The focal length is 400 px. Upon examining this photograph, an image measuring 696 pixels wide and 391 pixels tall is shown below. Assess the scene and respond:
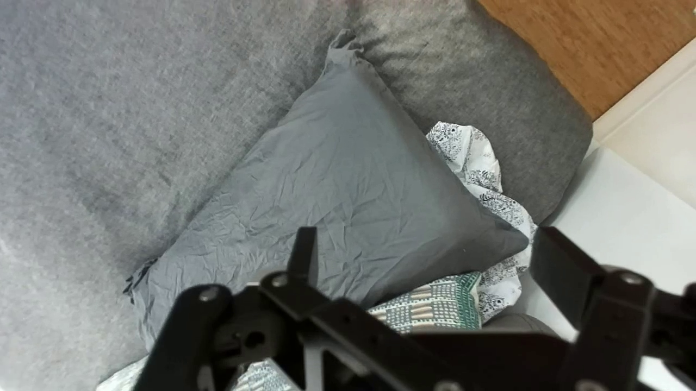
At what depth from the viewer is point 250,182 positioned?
0.684 metres

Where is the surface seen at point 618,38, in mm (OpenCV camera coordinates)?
(656, -393, 977)

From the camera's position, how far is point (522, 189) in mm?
699

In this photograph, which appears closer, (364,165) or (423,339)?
(423,339)

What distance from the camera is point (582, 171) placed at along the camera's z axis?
75.4 centimetres

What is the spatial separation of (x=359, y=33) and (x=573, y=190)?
488 millimetres

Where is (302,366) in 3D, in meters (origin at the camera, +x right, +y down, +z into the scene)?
(-0.012, 0.043, 0.103)

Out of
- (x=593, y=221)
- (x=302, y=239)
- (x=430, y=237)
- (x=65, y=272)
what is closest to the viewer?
(x=302, y=239)

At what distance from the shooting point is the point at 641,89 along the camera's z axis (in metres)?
0.995

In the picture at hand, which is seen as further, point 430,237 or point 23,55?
point 23,55

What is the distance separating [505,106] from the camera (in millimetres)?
670

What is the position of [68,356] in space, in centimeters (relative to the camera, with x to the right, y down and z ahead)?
(-77.5, 43.6, 110.0)

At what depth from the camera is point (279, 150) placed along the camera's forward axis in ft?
2.069

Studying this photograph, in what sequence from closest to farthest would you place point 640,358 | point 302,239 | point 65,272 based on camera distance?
point 640,358, point 302,239, point 65,272

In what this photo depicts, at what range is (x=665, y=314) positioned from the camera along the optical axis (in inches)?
4.35

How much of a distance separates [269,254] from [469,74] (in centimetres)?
44.0

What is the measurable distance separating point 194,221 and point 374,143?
0.438 metres

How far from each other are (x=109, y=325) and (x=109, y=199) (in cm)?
38.1

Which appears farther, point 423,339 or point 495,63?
point 495,63

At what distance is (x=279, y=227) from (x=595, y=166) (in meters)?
0.583

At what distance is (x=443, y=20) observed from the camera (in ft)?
2.107

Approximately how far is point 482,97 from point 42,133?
84.0 centimetres

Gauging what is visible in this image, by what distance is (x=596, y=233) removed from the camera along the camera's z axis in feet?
2.198
